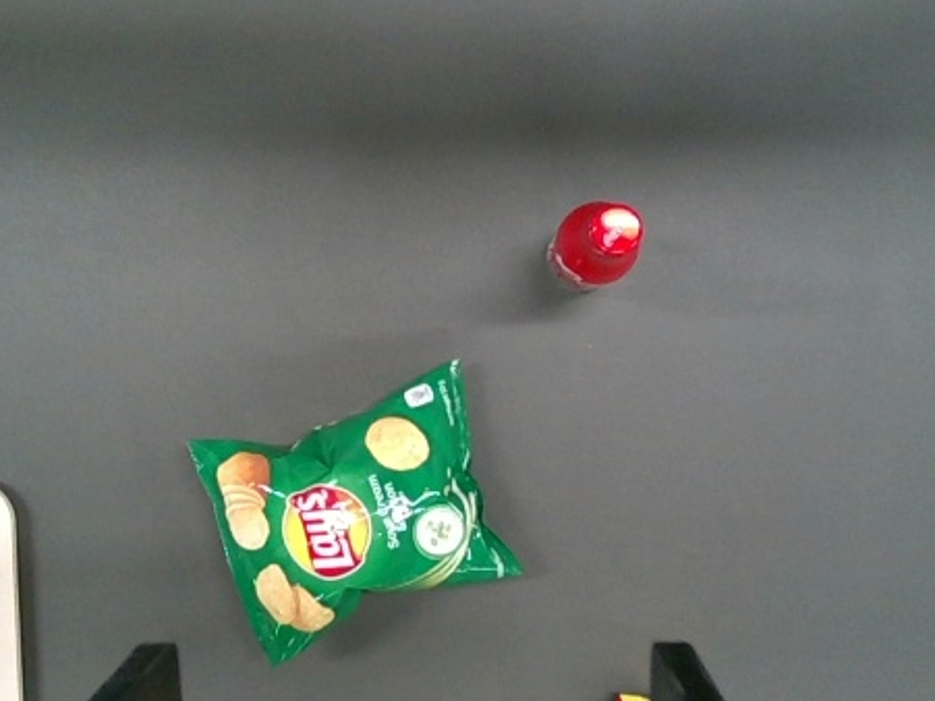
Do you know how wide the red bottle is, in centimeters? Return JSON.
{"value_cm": 4.8}

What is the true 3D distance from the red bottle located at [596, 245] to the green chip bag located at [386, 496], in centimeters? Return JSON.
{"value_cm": 20.0}

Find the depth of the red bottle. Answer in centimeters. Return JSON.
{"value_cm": 46.4}

